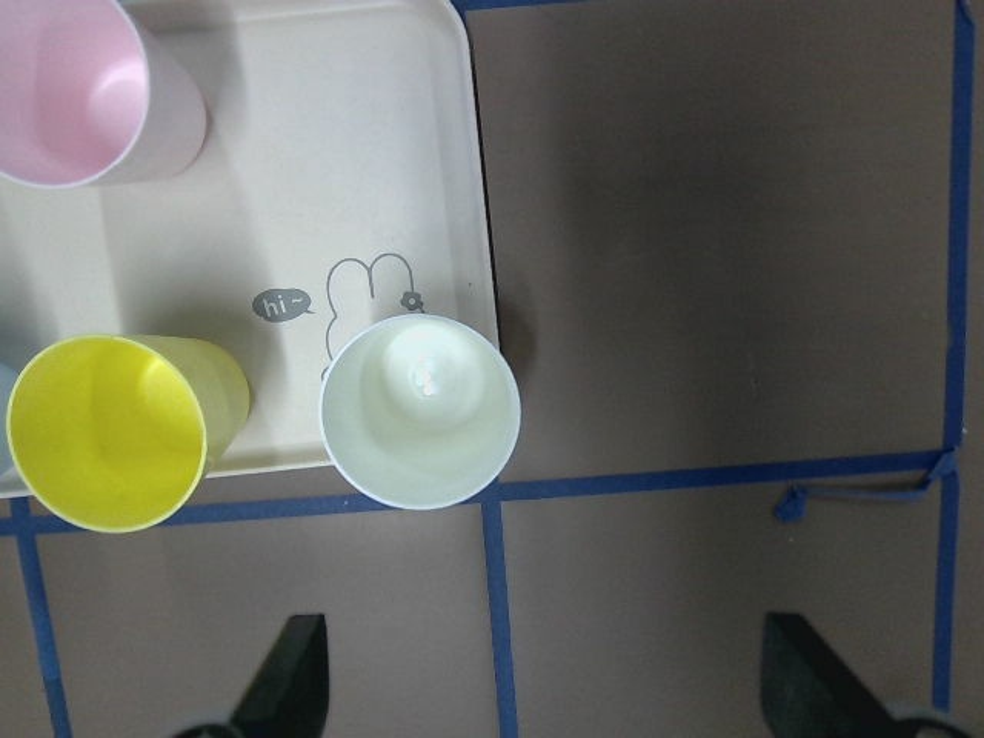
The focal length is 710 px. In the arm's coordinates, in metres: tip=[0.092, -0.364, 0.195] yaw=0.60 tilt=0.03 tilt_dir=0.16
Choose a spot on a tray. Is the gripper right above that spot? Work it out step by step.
Tray: pixel (326, 216)
Where the gripper would land: (514, 435)
Error right in the picture ≈ -0.088 m
Error up in the picture ≈ 0.111 m
Picture right, in the arm's axes = (cos(yaw), sin(yaw)) = (cos(0.60), sin(0.60)) = (0.825, 0.565)
Picture up, in the arm's axes = (-sin(yaw), cos(yaw)) = (-0.565, 0.825)
Move = error right × picture right + error up × picture up = -0.088 × (0.825, 0.565) + 0.111 × (-0.565, 0.825) = (-0.135, 0.042) m
New position = tip + move = (0.092, -0.364) + (-0.135, 0.042) = (-0.043, -0.322) m
Length of the move = √((-0.135)² + 0.042²) = 0.141 m
Lined up (within 0.02 m)? 0.141 ≥ 0.02, so no
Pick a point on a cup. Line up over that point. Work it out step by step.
Cup: pixel (117, 418)
Where the gripper would land: (514, 435)
Error right in the picture ≈ -0.178 m
Error up in the picture ≈ 0.021 m
Picture right, in the arm's axes = (cos(yaw), sin(yaw)) = (cos(0.60), sin(0.60)) = (0.825, 0.565)
Picture up, in the arm's axes = (-sin(yaw), cos(yaw)) = (-0.565, 0.825)
Move = error right × picture right + error up × picture up = -0.178 × (0.825, 0.565) + 0.021 × (-0.565, 0.825) = (-0.159, -0.083) m
New position = tip + move = (0.092, -0.364) + (-0.159, -0.083) = (-0.067, -0.447) m
Length of the move = √((-0.159)² + (-0.083)²) = 0.179 m
Already lined up (within 0.02 m)? 0.179 ≥ 0.02, so no
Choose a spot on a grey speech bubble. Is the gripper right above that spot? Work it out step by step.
Grey speech bubble: pixel (279, 306)
Where the gripper would land: (514, 435)
Error right in the picture ≈ -0.113 m
Error up in the picture ≈ 0.069 m
Picture right, in the arm's axes = (cos(yaw), sin(yaw)) = (cos(0.60), sin(0.60)) = (0.825, 0.565)
Picture up, in the arm's axes = (-sin(yaw), cos(yaw)) = (-0.565, 0.825)
Move = error right × picture right + error up × picture up = -0.113 × (0.825, 0.565) + 0.069 × (-0.565, 0.825) = (-0.132, -0.007) m
New position = tip + move = (0.092, -0.364) + (-0.132, -0.007) = (-0.040, -0.371) m
Length of the move = √((-0.132)² + (-0.007)²) = 0.132 m
Lined up (within 0.02 m)? 0.132 ≥ 0.02, so no
